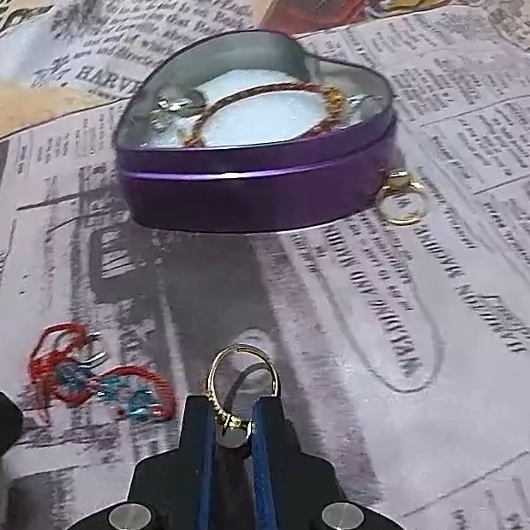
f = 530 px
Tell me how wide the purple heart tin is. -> 9.5 cm
